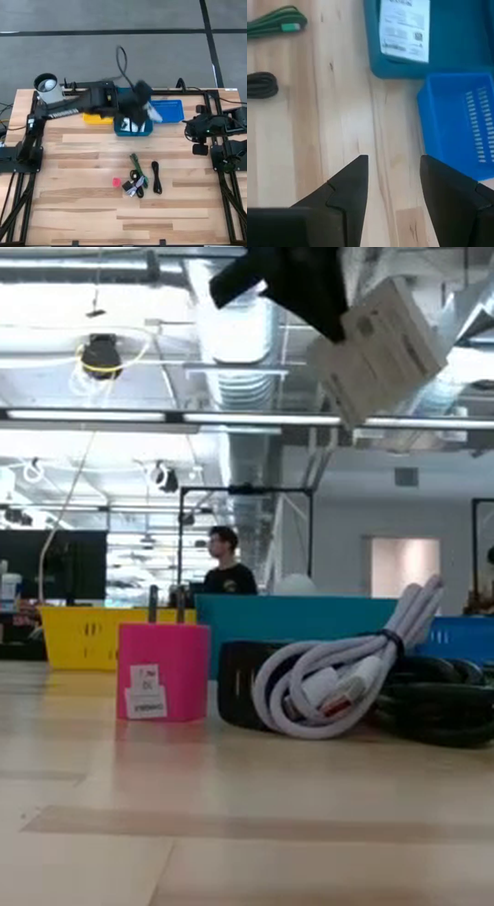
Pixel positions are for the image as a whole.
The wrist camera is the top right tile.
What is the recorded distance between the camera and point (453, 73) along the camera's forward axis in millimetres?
311

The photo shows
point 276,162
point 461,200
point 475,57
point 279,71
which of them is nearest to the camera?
point 461,200

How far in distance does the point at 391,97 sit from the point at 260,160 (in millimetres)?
203

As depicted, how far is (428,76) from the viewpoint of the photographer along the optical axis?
0.980 ft

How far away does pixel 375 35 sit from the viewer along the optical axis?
11.68 inches

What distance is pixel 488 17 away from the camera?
1.359 feet

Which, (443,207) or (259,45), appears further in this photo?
(259,45)

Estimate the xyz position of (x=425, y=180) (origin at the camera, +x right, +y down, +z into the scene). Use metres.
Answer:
(0.024, 0.025, 0.096)

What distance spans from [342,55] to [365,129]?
0.380 ft

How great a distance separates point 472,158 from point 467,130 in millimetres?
47

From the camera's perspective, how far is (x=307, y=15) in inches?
13.04

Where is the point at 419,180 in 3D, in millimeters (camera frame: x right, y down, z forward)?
(75, 86, 334)

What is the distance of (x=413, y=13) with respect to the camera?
35.9 centimetres

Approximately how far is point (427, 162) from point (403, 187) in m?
0.244

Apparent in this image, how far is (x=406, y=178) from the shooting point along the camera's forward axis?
12.98 inches

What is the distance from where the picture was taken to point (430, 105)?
302mm

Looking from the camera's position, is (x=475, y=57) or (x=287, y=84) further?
(x=475, y=57)
